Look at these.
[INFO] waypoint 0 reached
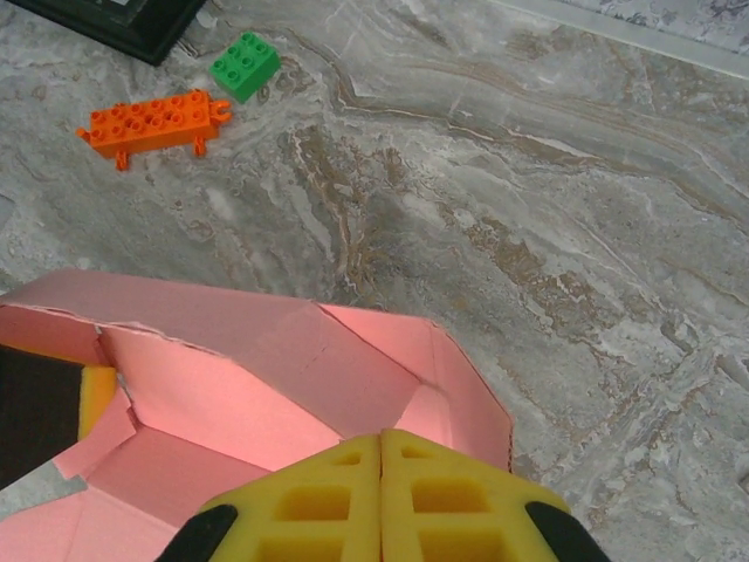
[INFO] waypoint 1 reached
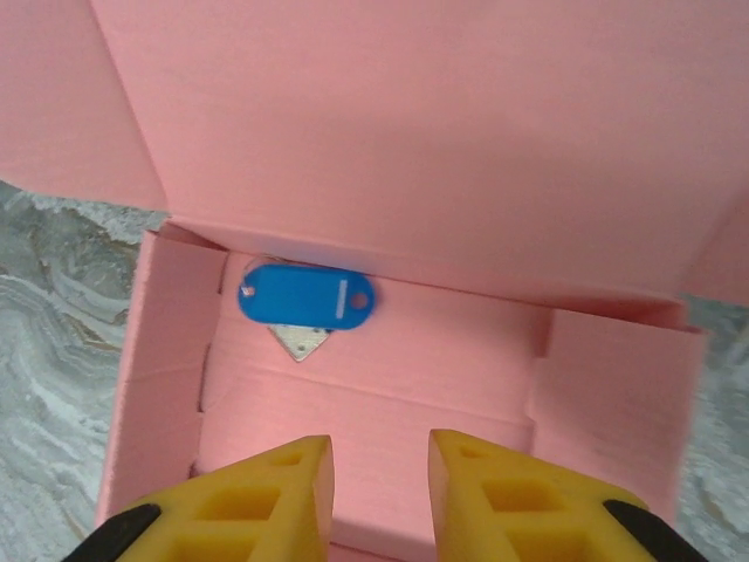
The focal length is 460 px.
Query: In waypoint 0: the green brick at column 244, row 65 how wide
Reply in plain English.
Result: Around 5.0cm across.
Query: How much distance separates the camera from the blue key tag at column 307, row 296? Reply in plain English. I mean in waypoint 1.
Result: Depth: 16.0cm.
